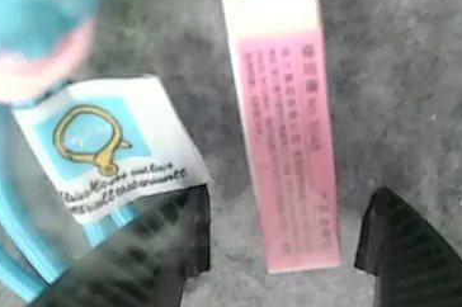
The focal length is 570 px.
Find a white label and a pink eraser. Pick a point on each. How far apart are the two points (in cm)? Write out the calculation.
White label: pixel (108, 147), depth ≈ 11.4 cm
Pink eraser: pixel (283, 147), depth ≈ 10.8 cm
Offset across the image ≈ 3.5 cm
Depth offset = 11.4 - 10.8 = 0.6 cm
Total distance = sqrt(offset across the image^2 + depth offset^2) = sqrt(3.5^2 + 0.6^2) = 3.6 cm
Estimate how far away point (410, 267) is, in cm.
10.1
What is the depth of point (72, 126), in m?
0.111
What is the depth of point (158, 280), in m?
0.098
